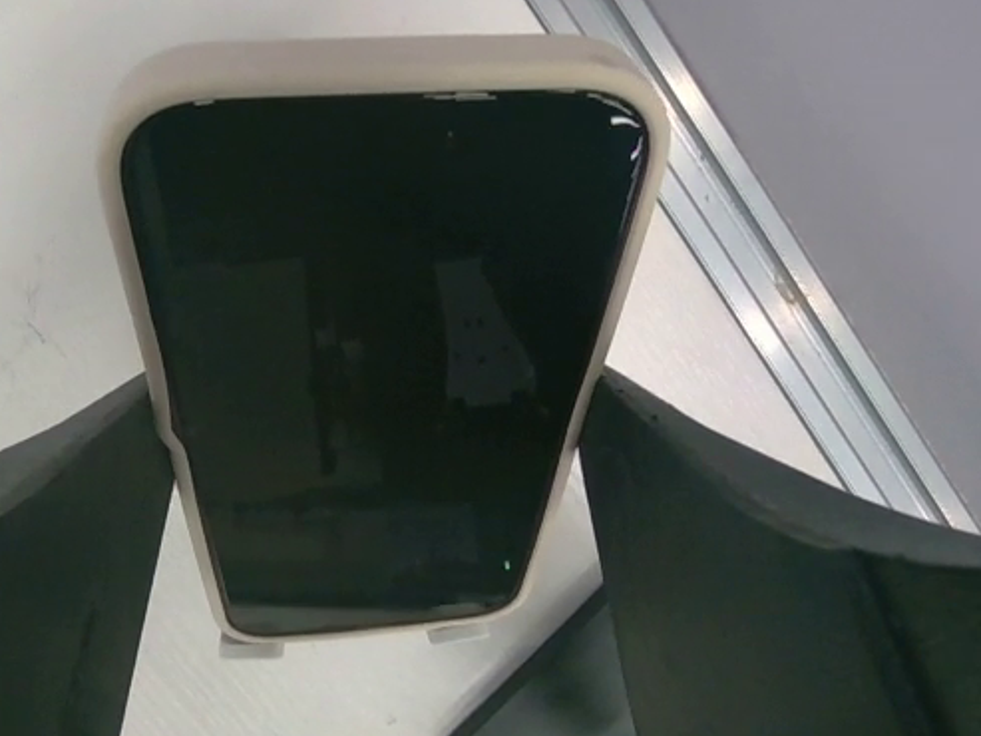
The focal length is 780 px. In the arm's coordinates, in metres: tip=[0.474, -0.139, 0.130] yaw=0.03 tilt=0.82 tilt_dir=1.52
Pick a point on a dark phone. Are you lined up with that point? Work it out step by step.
Dark phone: pixel (377, 271)
Spot straight below the gripper: (379, 382)
Offset right in the image ≈ -0.002 m
Offset up in the image ≈ 0.022 m
Image right, in the arm's axes = (cos(yaw), sin(yaw)) = (cos(0.03), sin(0.03)) = (1.000, 0.030)
Image up, in the arm's axes = (-sin(yaw), cos(yaw)) = (-0.030, 1.000)
Move = offset right * image right + offset up * image up = -0.002 * (1.000, 0.030) + 0.022 * (-0.030, 1.000) = (-0.003, 0.022) m
Goal = tip + move = (0.474, -0.139) + (-0.003, 0.022) = (0.471, -0.117) m
Distance to move = sqrt((-0.003)^2 + 0.022^2) = 0.022 m
Lined up (within 0.02 m)? 0.022 >= 0.02, so no
